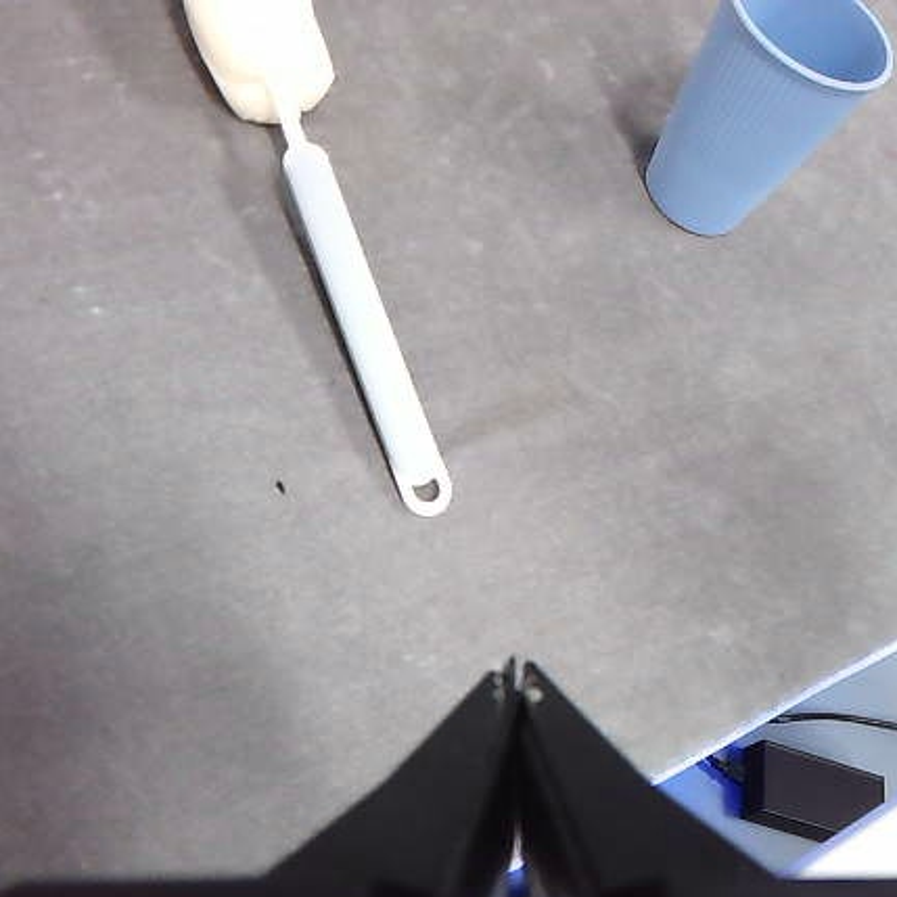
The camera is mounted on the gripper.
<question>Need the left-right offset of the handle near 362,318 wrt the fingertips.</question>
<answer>6.1 cm left.</answer>
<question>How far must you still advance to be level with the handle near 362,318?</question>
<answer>26.9 cm.</answer>
